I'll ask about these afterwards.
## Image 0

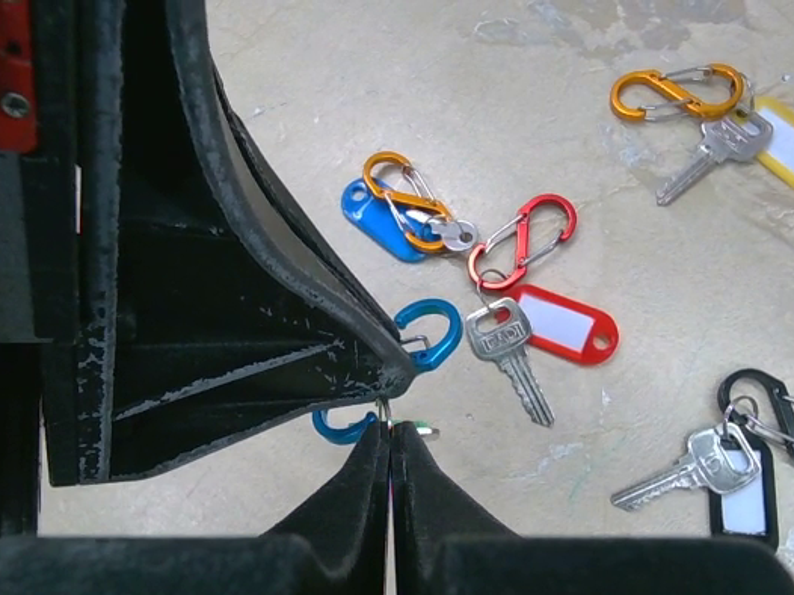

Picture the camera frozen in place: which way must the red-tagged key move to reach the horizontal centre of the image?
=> Left.
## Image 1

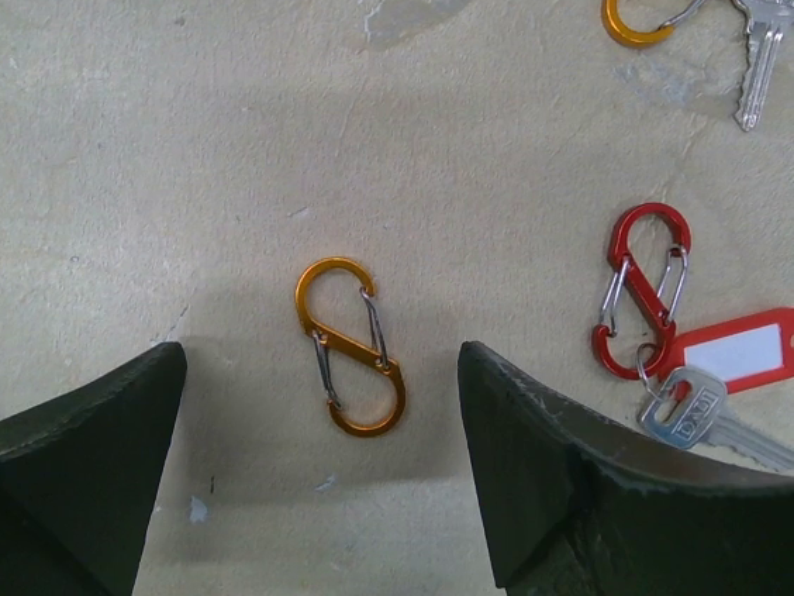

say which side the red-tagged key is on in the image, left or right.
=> Right.
